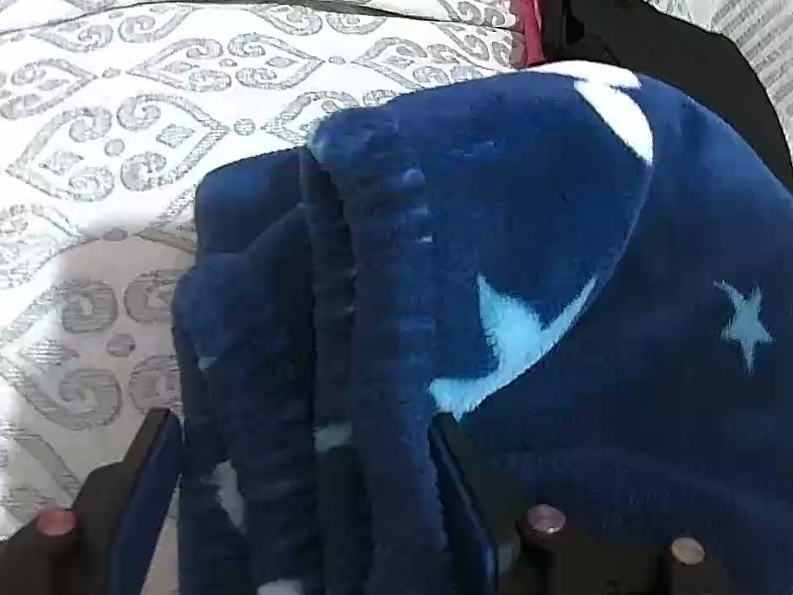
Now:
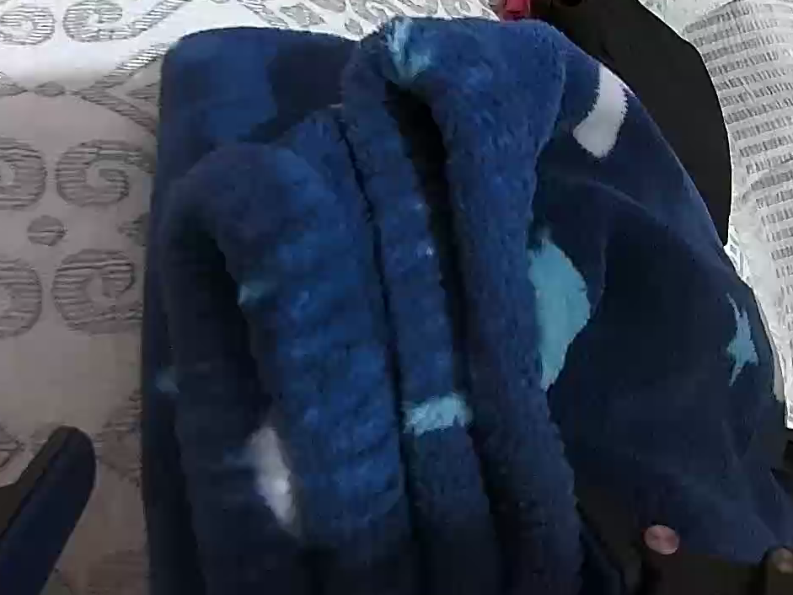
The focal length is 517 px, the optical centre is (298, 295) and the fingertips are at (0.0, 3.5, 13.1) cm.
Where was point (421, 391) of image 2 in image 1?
[324, 419]
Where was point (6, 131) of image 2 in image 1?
[83, 273]
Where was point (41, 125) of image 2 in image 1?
[110, 264]
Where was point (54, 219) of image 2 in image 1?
[126, 336]
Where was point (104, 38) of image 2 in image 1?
[154, 185]
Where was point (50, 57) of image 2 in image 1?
[113, 208]
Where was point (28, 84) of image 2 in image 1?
[97, 233]
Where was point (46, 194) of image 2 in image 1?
[119, 317]
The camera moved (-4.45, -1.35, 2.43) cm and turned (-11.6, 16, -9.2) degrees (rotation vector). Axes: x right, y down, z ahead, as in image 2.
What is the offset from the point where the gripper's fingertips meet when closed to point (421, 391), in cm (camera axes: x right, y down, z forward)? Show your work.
Same point in image 1: (324, 419)
Lens distortion: small
With the camera's turn undone = (324, 419) rotated by (11.6, -16, 9.2) degrees = (167, 305)
Disparity in x = 167 - 421 = -254 px
Pixels from centre = 167 - 298 = -131 px
Depth = (focal length * move right - pixels from centre * move ahead) / disparity = (517 * (-4.45) - (-131) * 2.43) / (-254) = (-2300.65 - (-318.33)) / (-254) = -1982.32 / (-254) = 7.8 cm
Right of the camera = (x - centre x) * depth / focal length = (421 - 298) * 7.8 / 517 = 1.9 cm
Down from the camera = (y - centre y) * depth / focal length = (391 - 295) * 7.8 / 517 = 1.4 cm
From the fingertips = (right, down, depth) - fingertips = (1.9, 1.4, 7.8) - (0.0, 3.5, 13.1) = (1.9, -2.1, -5.3) cm
Between the fingers? no
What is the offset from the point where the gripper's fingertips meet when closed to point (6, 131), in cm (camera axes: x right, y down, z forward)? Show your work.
Same point in image 1: (83, 273)
Lens distortion: too large to triangulate
Depth: about 14.7 cm
Right of the camera: about -9.8 cm
Down from the camera: about -5.5 cm
From the fingertips = (right, down, depth) - fingertips = (-9.8, -5.5, 14.7) - (0.0, 3.5, 13.1) = (-9.8, -9.0, 1.6) cm
Between the fingers? no
